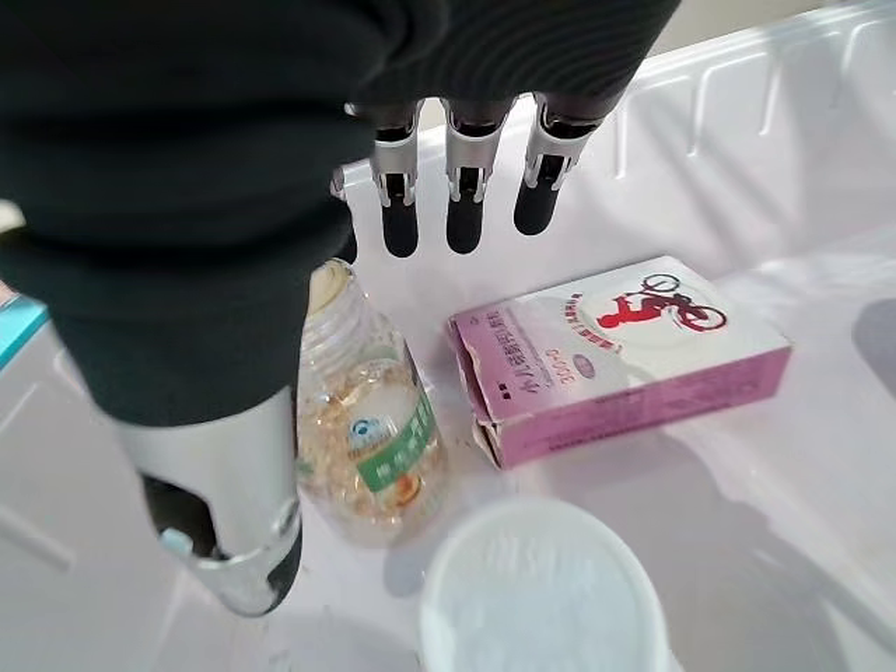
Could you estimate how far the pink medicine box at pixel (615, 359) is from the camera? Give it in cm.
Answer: 16.5
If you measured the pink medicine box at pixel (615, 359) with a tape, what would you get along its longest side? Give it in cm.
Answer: 11.2
